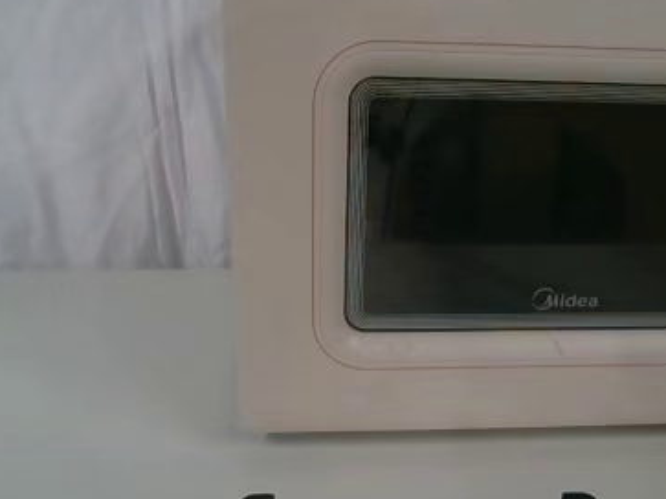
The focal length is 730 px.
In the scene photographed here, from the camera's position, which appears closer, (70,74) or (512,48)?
(512,48)

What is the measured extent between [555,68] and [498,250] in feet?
0.294

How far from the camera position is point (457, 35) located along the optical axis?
309 mm

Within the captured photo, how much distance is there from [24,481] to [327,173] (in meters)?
0.223

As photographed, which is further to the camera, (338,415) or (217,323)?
(217,323)

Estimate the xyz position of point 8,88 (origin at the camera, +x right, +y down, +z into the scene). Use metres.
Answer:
(-0.279, -0.138, 0.644)

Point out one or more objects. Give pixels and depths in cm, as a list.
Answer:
- door (573, 204): 34.6 cm

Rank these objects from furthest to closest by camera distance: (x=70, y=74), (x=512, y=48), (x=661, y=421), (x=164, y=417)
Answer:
(x=70, y=74) → (x=164, y=417) → (x=661, y=421) → (x=512, y=48)

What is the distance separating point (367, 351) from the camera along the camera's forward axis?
363 millimetres

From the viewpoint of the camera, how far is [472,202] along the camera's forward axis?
1.125 ft

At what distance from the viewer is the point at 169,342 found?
50.9 cm

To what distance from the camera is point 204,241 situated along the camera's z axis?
69.6cm

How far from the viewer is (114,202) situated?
0.681m

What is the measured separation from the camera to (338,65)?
0.311m

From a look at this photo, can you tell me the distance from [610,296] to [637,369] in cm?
4.5

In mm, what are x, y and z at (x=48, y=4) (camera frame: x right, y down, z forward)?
(-236, -204, 622)

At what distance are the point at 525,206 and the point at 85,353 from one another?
313 millimetres

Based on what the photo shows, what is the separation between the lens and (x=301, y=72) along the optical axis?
312 mm
